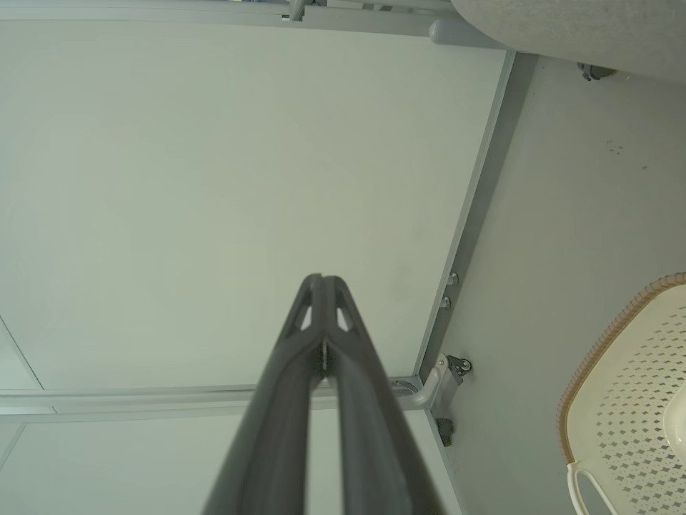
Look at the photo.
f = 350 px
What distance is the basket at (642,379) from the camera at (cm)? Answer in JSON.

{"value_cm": 43.9}

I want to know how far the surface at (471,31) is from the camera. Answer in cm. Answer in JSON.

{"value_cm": 63.9}

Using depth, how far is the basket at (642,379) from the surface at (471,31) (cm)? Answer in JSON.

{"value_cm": 60.1}

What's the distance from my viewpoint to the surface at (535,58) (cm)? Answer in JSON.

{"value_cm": 70.0}

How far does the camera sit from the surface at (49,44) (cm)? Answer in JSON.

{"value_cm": 55.3}

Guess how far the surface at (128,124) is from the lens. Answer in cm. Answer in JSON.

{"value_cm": 64.3}

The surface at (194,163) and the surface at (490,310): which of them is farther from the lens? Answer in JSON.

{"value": "surface at (490,310)"}

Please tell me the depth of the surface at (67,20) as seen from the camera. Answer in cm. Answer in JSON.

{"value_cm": 54.1}

